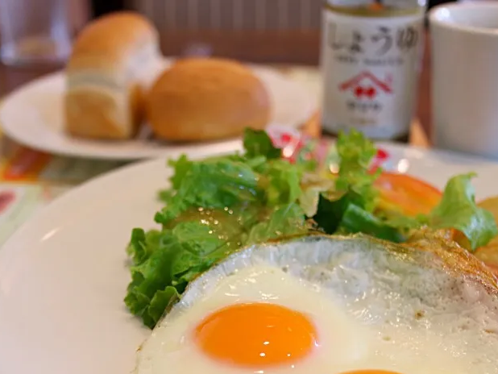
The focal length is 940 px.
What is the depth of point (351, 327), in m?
0.318
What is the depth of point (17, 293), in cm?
32.8
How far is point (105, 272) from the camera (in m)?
0.350
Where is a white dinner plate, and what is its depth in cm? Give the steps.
Pixel: (49, 133)
Edges: (1, 126), (315, 106)
Size in the image = sqrt((315 - 1)^2 + (126 - 106)^2) = 315 px
True size: about 16.8 cm
Depth = focal length * true size / size in the image = 940 * 16.8 / 315 = 50.1 cm
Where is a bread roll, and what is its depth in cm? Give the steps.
Pixel: (111, 76)
Edges: (90, 136), (132, 12)
Size in the image = sqrt((132 - 90)^2 + (136 - 12)^2) = 131 px
True size: about 6.8 cm
Depth = focal length * true size / size in the image = 940 * 6.8 / 131 = 48.8 cm
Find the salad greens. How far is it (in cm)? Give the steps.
Pixel: (272, 213)
Edges: (130, 242), (472, 177)
Size in the image = sqrt((472 - 130)^2 + (242 - 177)^2) = 348 px
True size: about 13.6 cm
Depth = focal length * true size / size in the image = 940 * 13.6 / 348 = 36.7 cm
